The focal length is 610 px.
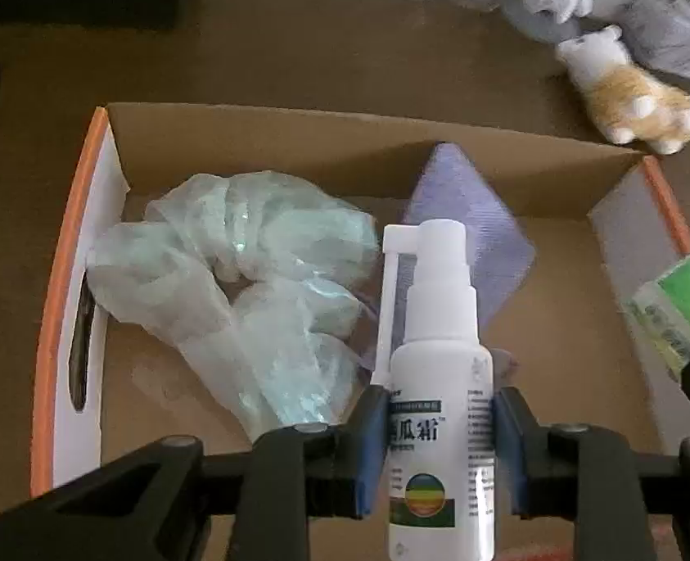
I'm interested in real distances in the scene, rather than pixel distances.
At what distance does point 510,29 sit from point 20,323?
0.481m

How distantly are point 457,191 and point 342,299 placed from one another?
9.0 cm

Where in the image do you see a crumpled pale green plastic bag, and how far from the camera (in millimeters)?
[245,291], 294 millimeters

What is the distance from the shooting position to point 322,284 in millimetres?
301

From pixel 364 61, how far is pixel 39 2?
0.273 meters

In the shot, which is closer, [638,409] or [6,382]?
[6,382]

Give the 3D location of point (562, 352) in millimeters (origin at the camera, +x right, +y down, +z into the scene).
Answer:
(130, 44, 352)

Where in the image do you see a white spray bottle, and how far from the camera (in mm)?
[441,423], 141 mm

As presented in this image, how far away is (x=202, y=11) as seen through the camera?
0.465m

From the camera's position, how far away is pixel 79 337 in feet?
0.864

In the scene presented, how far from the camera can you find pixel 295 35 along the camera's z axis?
0.468 m

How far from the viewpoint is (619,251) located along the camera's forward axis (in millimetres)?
380

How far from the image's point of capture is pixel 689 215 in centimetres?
44.6

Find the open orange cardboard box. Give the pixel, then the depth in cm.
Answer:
(67, 275), 24.8 cm

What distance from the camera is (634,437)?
328mm

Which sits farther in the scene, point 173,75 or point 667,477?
point 173,75

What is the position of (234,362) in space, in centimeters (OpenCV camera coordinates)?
(-5.1, 3.7, 27.4)

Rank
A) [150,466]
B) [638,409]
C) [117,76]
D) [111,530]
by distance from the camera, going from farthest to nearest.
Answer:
[117,76] > [638,409] > [150,466] > [111,530]

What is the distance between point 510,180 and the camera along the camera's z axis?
0.372 metres

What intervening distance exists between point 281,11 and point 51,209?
0.261 m
